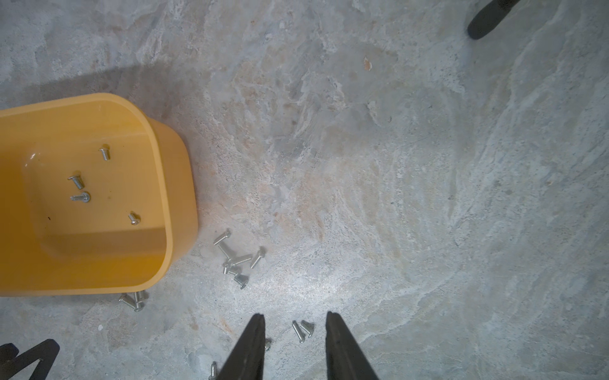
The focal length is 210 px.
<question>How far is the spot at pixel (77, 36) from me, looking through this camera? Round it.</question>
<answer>~0.25 meters.</answer>
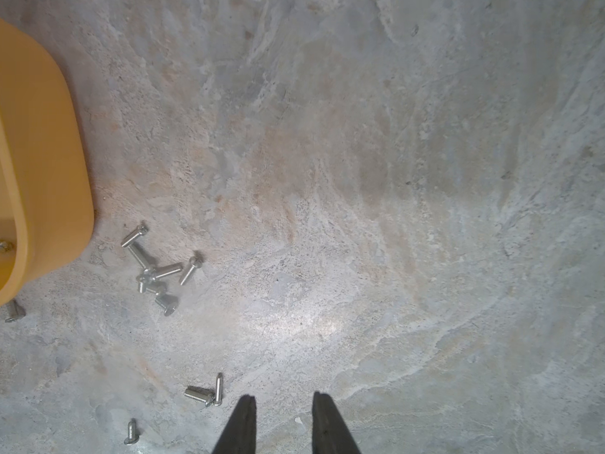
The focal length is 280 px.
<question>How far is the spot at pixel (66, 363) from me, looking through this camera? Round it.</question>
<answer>~0.22 meters.</answer>
